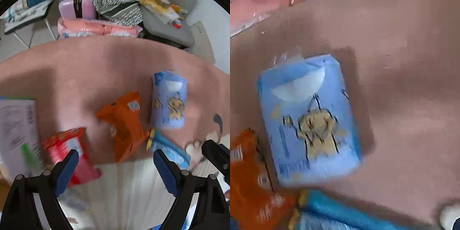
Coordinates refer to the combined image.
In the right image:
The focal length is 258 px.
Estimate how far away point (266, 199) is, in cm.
22.1
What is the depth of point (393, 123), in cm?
21.8
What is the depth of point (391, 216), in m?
0.218
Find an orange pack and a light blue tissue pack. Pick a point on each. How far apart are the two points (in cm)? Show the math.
Orange pack: pixel (250, 181), depth: about 22.1 cm
Light blue tissue pack: pixel (311, 119), depth: about 20.2 cm
Difference across the image: about 8.0 cm
Depth difference = 22.1 - 20.2 = 1.9 cm
Total distance = sqrt(difference across the image^2 + depth difference^2) = sqrt(8.0^2 + 1.9^2) = 8.2 cm
